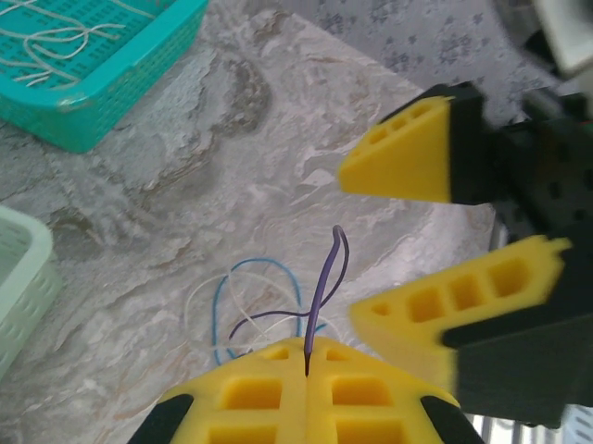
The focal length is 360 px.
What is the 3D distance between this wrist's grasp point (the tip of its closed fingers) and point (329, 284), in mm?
232

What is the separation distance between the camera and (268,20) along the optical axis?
46.3cm

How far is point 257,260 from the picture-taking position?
31.3cm

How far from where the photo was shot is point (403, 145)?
0.584 feet

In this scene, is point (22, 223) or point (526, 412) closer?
point (526, 412)

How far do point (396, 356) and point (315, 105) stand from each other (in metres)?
0.356

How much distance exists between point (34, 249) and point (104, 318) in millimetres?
88

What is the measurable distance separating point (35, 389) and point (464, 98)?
0.300 metres

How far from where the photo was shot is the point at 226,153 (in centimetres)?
35.4

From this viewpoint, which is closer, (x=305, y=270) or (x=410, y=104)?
(x=410, y=104)

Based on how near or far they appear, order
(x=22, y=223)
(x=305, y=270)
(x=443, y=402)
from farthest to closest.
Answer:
(x=305, y=270), (x=22, y=223), (x=443, y=402)

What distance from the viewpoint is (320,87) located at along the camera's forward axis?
1.427 ft

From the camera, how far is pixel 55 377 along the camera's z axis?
0.772 ft

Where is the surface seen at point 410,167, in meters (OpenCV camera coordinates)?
(0.056, -0.028, 0.186)

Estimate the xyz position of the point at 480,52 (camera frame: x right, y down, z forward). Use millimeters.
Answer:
(248, -236, 497)

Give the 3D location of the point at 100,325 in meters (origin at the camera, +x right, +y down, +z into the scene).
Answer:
(-0.142, 0.073, 0.256)

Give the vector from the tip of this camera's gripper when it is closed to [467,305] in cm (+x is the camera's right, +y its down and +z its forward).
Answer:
(4.7, -1.1, 1.1)

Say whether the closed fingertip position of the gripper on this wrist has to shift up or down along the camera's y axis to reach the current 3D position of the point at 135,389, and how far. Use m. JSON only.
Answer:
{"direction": "down", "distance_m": 0.079}

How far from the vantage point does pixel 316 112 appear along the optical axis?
0.415 m

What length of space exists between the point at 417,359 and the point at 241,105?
13.49 inches

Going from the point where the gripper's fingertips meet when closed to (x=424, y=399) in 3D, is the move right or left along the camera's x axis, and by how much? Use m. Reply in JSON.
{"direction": "right", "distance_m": 0.020}

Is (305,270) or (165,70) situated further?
(165,70)

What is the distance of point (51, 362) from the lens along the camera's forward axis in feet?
0.781

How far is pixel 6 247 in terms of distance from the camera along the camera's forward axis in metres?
0.231

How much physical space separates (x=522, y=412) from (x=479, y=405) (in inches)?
0.51

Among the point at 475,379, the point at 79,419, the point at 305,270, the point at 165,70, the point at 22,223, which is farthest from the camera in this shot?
the point at 165,70

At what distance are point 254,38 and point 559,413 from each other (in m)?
0.457
